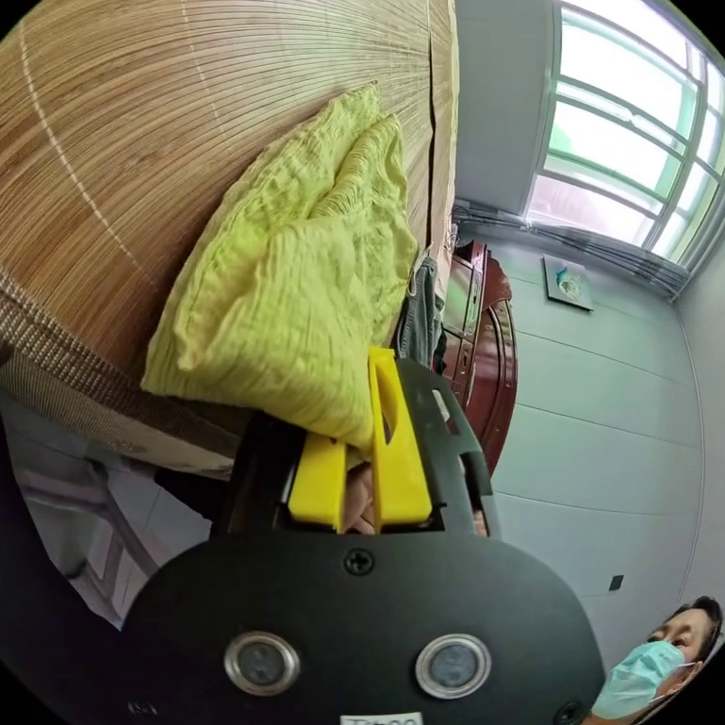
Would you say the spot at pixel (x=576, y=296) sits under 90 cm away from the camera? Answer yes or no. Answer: no
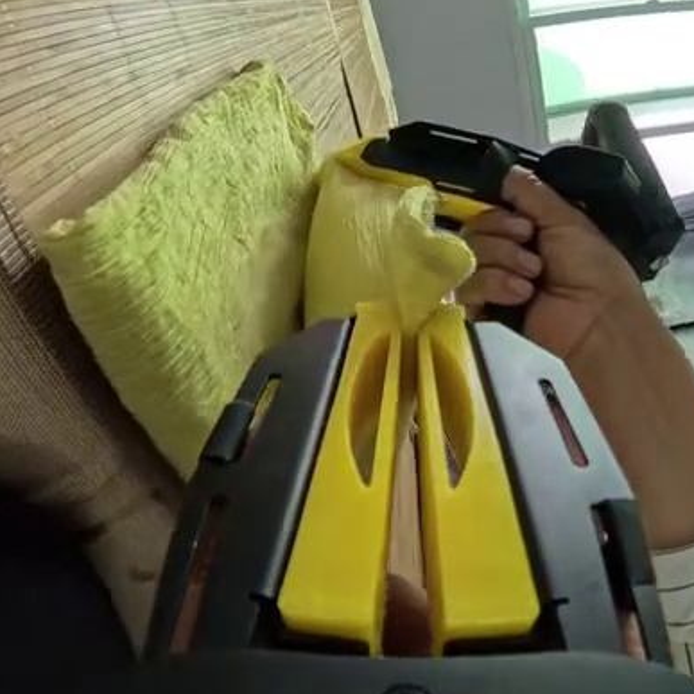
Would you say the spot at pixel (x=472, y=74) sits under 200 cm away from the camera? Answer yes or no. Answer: no
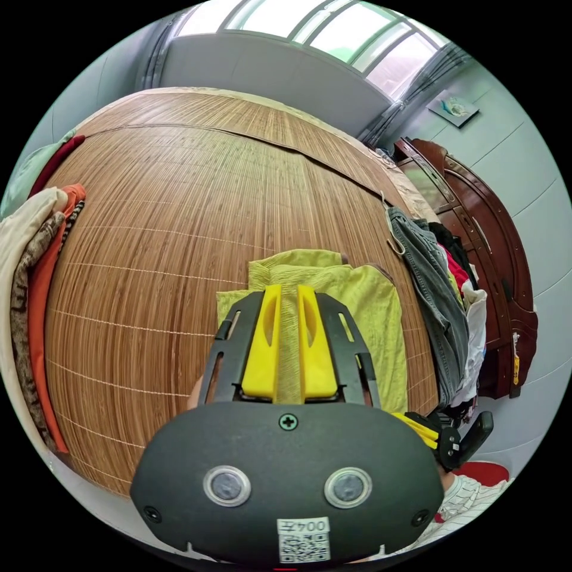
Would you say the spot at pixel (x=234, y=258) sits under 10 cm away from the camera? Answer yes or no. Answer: no
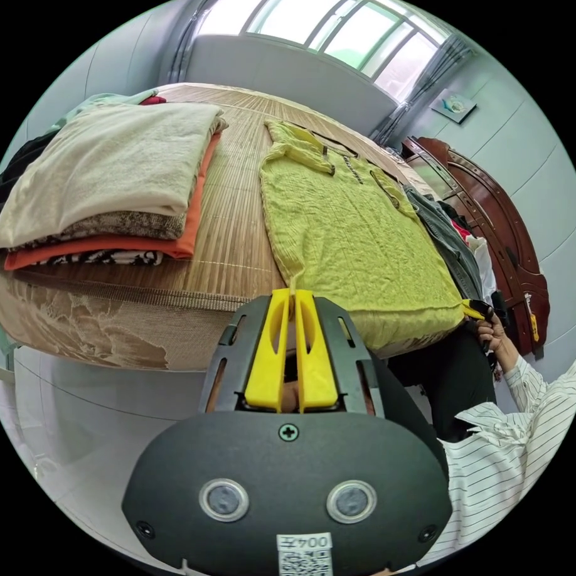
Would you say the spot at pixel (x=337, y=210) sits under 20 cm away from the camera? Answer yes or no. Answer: no
